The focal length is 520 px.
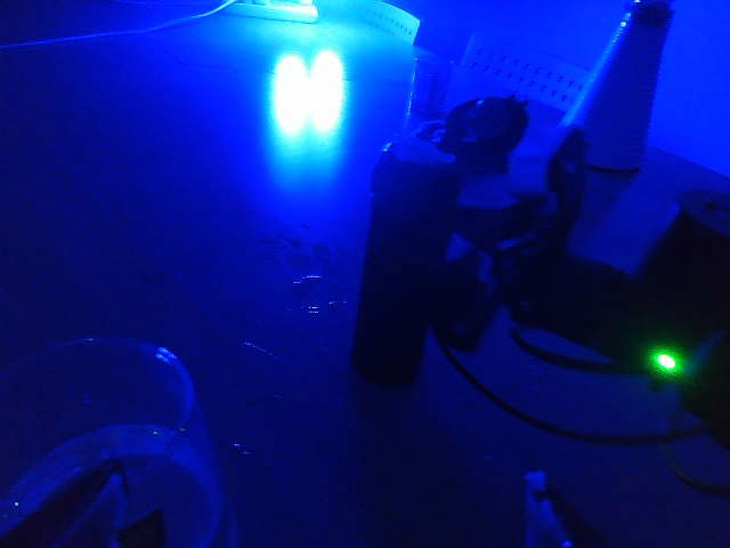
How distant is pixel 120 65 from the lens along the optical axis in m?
1.08

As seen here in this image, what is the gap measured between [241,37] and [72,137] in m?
0.73

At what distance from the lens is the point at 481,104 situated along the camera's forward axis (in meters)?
0.40

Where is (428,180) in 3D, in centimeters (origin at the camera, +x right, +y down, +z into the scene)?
(3.6, -6.4, 34.8)

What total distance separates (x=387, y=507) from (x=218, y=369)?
0.616 ft

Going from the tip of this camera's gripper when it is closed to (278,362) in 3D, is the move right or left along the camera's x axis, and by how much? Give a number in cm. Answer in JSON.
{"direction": "left", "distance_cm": 7.7}

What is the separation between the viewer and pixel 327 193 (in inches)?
29.12

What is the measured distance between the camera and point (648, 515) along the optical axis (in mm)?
386

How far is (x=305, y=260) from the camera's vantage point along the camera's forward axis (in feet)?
1.97

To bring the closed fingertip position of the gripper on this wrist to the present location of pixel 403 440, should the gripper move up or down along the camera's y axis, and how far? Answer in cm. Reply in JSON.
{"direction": "down", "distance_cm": 9.4}

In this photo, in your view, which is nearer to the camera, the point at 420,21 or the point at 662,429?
the point at 662,429

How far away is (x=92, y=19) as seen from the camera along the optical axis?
1339 millimetres

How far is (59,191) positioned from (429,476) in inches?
22.79

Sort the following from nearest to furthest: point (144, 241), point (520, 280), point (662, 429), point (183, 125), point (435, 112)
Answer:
point (520, 280) → point (662, 429) → point (144, 241) → point (183, 125) → point (435, 112)

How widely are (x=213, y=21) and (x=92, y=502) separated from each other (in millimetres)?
1647

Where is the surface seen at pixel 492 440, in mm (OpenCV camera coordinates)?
(96, 135, 425)

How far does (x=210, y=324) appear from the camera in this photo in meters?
0.50

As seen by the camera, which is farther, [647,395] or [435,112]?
[435,112]

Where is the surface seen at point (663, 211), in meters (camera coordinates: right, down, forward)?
(0.455, -0.100, 0.820)

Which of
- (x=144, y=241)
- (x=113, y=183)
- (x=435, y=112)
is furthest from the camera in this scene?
(x=435, y=112)

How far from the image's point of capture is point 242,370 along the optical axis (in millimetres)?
455

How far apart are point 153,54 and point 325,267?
0.88m

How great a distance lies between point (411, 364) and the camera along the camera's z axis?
45.4 centimetres

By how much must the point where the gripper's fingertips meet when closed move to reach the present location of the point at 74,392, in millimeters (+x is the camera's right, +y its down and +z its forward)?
(-85, -1, 68)

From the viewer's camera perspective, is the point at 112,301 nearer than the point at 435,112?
Yes

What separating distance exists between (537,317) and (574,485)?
0.476 feet

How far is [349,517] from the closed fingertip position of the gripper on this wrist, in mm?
294
